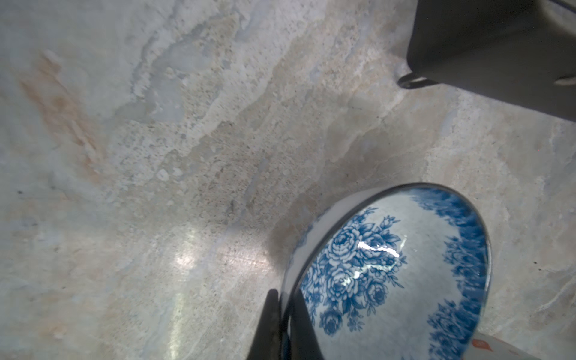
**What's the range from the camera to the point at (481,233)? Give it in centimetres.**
10.5 centimetres

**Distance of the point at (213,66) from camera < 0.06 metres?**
No

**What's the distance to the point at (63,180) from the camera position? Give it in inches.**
4.0 inches

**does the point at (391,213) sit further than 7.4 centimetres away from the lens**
Yes

